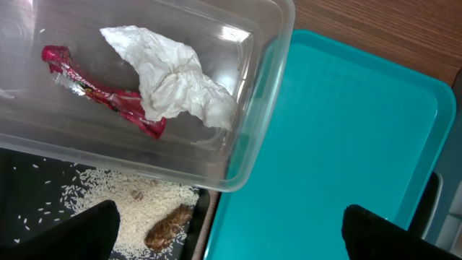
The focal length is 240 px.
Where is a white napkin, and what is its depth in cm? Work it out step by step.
Location: (178, 90)
Edge pixels: (142, 98), (196, 54)
Size in pixels = sqrt((196 - 142)^2 + (98 - 54)^2) = 70 px
Physical size: about 8.1 cm
Depth = focal length * physical size / size in pixels = 240 * 8.1 / 70 = 27.8 cm
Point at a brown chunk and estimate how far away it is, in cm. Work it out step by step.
Location: (162, 233)
Edge pixels: (160, 220), (176, 233)
Size in pixels = sqrt((176 - 160)^2 + (233 - 220)^2) = 21 px
Physical size: about 2.7 cm
Depth = focal length * physical size / size in pixels = 240 * 2.7 / 21 = 30.9 cm
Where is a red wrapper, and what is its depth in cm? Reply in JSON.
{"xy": [123, 100], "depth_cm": 25.5}
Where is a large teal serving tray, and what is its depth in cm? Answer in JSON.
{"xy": [363, 118], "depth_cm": 34.1}
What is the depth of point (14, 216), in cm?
29.0
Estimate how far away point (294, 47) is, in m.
0.31
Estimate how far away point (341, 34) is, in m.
0.32
